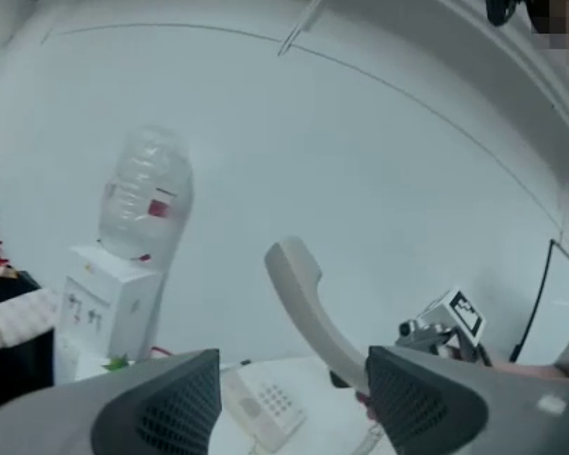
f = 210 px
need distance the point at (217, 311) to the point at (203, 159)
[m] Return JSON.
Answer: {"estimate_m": 0.678}
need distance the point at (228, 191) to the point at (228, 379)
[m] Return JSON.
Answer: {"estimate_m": 0.719}
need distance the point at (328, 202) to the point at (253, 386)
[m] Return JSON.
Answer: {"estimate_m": 0.740}
